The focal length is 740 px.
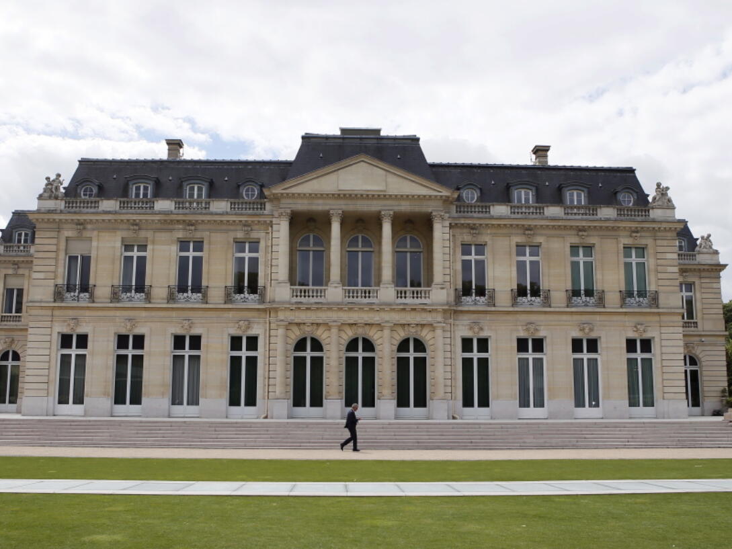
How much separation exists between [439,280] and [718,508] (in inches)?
986

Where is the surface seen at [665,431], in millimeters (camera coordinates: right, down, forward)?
(12800, 6719, 32002)

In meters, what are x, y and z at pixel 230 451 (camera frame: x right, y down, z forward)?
(-4.94, 6.43, 26.84)

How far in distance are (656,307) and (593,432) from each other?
11.2 metres

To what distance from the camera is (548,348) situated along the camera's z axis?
39000 millimetres

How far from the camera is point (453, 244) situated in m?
39.6

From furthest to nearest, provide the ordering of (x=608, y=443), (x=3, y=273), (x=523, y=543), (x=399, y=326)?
(x=3, y=273) → (x=399, y=326) → (x=608, y=443) → (x=523, y=543)

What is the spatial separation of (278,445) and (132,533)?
18.7m

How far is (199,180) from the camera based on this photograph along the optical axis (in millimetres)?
40751

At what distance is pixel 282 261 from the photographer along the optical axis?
3766 cm

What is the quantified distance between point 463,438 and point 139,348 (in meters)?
17.8

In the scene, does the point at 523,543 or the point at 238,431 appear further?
the point at 238,431

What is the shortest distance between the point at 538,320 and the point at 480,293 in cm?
325

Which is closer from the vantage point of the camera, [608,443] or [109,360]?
[608,443]

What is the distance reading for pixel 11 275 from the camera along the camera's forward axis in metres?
47.1

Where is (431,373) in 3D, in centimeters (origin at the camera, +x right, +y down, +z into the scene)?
(326, 495, 3722)

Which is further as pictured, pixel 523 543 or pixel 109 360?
pixel 109 360

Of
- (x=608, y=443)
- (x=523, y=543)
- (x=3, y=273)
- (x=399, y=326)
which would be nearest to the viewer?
(x=523, y=543)

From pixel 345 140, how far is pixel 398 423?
53.4 ft

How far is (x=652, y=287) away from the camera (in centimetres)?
4018

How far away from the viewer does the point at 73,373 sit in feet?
125

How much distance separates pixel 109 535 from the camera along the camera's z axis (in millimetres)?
10405

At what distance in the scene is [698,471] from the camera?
20.1 m
